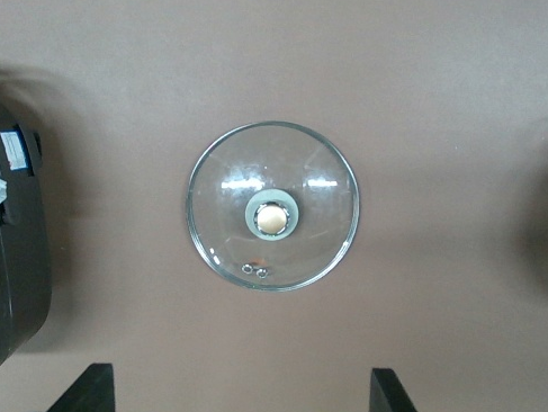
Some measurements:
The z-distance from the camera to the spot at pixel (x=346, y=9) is 57.1 centimetres.
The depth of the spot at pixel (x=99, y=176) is 60.5 centimetres.
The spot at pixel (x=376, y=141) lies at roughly 59.9 centimetres from the camera.
